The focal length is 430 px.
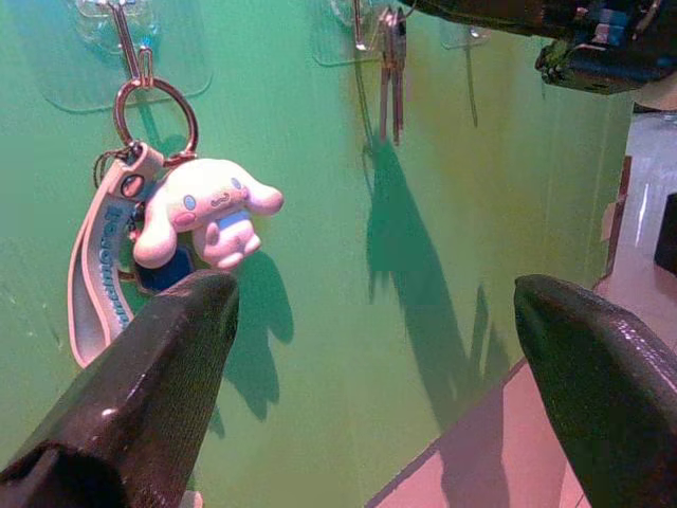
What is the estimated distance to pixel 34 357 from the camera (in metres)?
0.138

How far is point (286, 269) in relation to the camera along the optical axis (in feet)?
0.653

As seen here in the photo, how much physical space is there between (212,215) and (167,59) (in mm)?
54

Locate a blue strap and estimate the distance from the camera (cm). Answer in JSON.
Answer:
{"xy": [101, 265], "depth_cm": 12.9}

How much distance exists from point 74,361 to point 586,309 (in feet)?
0.504

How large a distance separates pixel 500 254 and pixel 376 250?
143 millimetres

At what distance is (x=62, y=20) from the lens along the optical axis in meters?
0.122

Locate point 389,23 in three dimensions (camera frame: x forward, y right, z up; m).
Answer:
(0.204, 0.023, 0.109)

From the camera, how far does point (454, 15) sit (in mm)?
167

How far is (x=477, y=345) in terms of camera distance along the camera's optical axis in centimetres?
34.8

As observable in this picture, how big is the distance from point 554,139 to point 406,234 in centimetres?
18.5

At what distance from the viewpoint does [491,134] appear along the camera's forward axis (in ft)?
0.934

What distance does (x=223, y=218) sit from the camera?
0.144m

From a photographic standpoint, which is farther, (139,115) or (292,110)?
(292,110)

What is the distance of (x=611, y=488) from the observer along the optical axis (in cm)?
6.9

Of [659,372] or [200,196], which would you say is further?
[200,196]

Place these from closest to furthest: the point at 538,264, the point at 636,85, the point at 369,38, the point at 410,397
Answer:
the point at 636,85, the point at 369,38, the point at 410,397, the point at 538,264

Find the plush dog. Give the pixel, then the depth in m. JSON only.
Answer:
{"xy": [206, 206], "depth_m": 0.137}

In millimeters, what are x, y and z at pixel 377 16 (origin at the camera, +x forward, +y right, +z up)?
(198, 16, 109)
